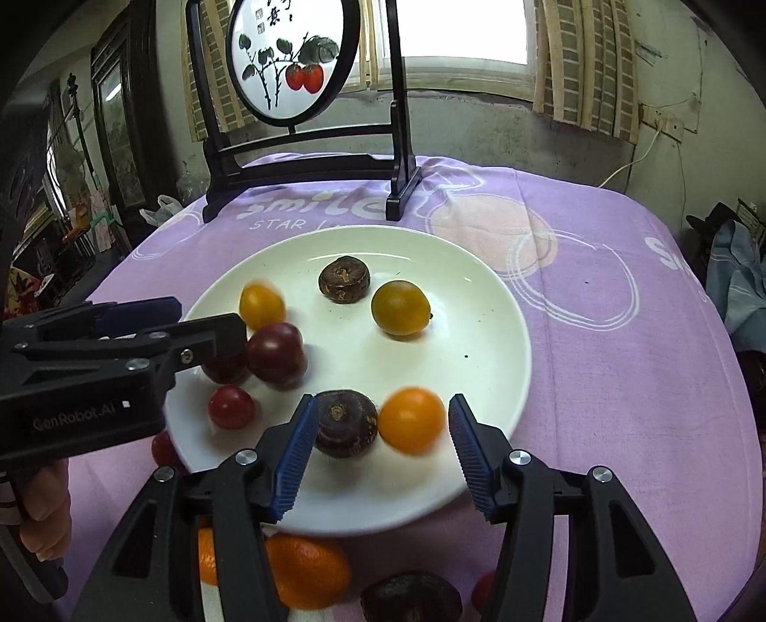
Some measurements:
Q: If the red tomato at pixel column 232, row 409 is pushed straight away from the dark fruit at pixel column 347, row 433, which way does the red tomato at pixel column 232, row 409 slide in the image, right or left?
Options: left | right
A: left
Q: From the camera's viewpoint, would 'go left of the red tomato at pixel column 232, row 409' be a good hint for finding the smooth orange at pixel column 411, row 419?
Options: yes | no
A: no
